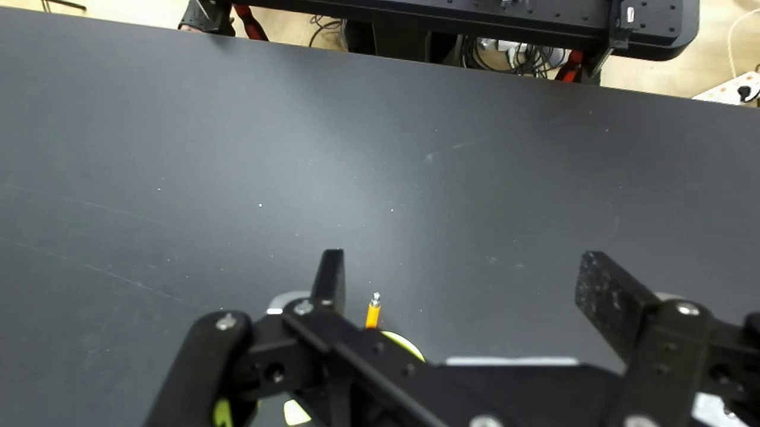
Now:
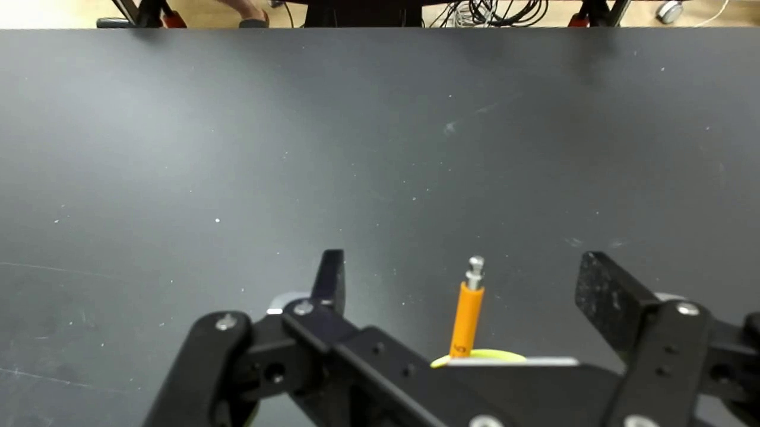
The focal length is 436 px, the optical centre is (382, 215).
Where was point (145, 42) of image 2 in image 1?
[219, 49]
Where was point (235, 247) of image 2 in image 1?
[270, 228]
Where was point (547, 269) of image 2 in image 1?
[471, 278]
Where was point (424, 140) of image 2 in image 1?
[411, 167]
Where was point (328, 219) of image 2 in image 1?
[333, 217]
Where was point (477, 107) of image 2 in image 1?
[457, 144]
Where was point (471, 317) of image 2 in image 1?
[376, 323]
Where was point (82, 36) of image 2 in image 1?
[171, 37]
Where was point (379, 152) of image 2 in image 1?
[377, 171]
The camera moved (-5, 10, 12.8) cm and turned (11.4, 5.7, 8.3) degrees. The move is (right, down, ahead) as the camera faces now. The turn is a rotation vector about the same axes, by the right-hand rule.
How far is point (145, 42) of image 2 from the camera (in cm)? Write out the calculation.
In image 1: (219, 49)
Lens distortion: small
With the camera's turn undone = (219, 49) rotated by (-11.4, -5.7, -8.3) degrees = (161, 165)
Shift in y = 165 - 42 = 123 px
Pixels from centre = 165 - 215 = -50 px
Depth = (focal length * move down - pixels from centre * move ahead) / shift = (436 * 10 - (-50) * 12.8) / 123 = (4360 - (-640)) / 123 = 5000 / 123 = 40.7 cm
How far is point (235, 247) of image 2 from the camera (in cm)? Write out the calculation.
In image 1: (270, 228)
Lens distortion: small
With the camera's turn undone = (270, 228) rotated by (-11.4, -5.7, -8.3) degrees = (228, 339)
Shift in y = 339 - 247 = 92 px
Pixels from centre = 339 - 215 = 124 px
Depth = (focal length * move down - pixels from centre * move ahead) / shift = (436 * 10 - 124 * 12.8) / 92 = (4360 - 1587.2) / 92 = 2772.8 / 92 = 30.1 cm
